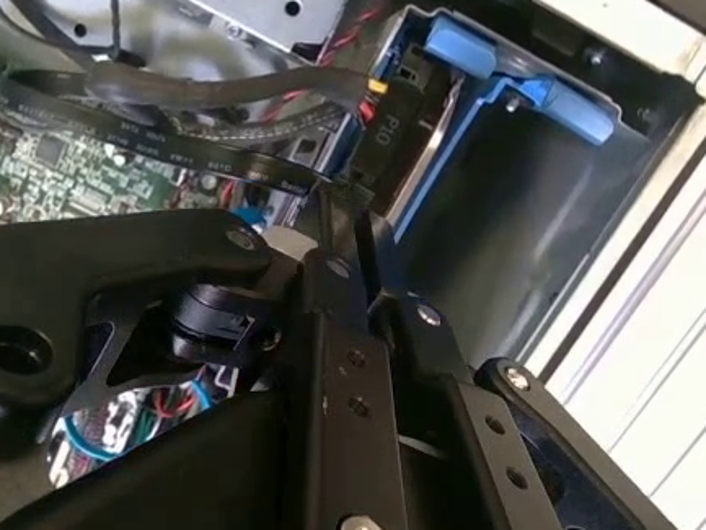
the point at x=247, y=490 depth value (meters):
0.074
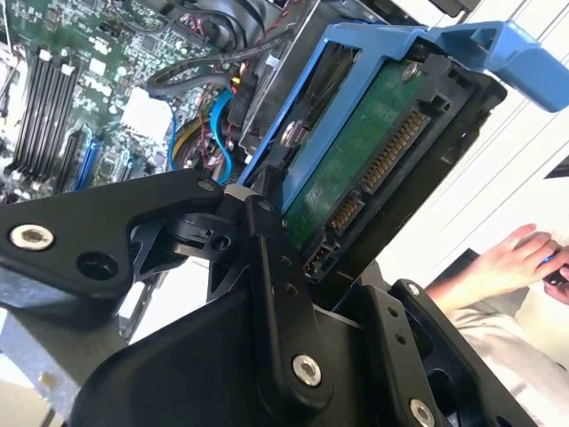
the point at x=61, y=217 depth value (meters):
0.071
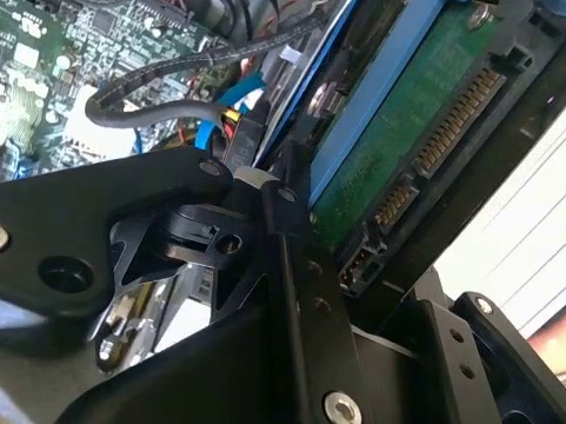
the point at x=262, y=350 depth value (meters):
0.079
